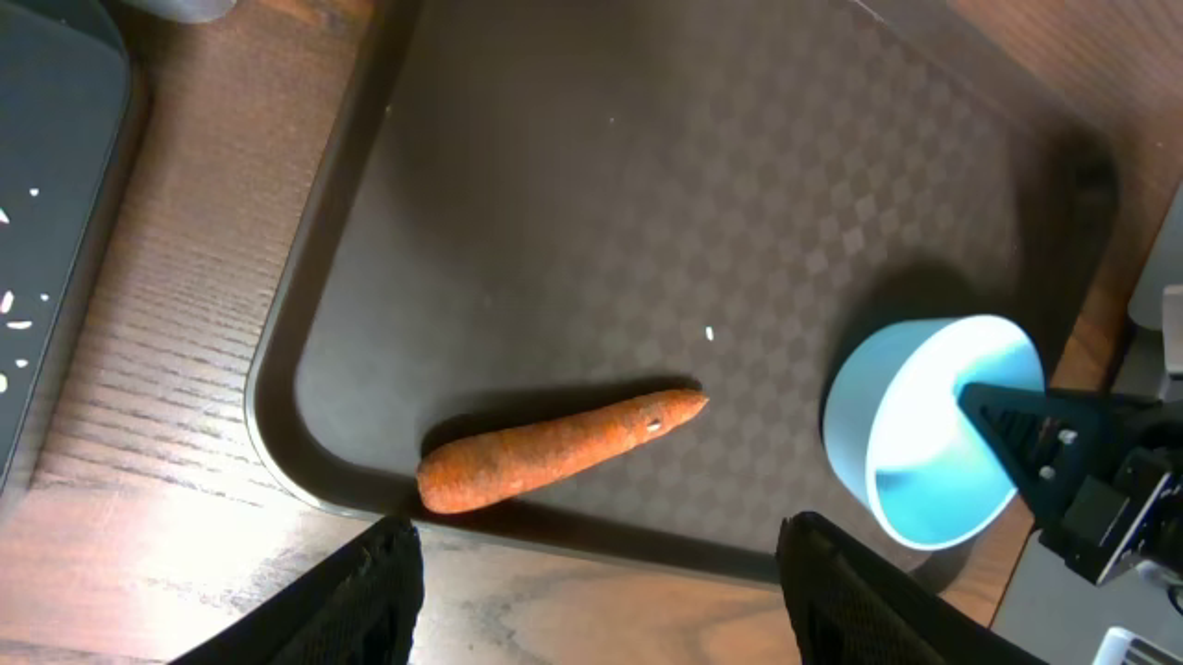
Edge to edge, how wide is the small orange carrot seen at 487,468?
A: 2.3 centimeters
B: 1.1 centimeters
A
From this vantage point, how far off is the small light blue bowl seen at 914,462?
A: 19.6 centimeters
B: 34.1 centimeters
B
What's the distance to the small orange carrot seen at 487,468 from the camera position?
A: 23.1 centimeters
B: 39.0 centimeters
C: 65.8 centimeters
A
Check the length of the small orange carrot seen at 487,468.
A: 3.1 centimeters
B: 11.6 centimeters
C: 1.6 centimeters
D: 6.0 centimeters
B
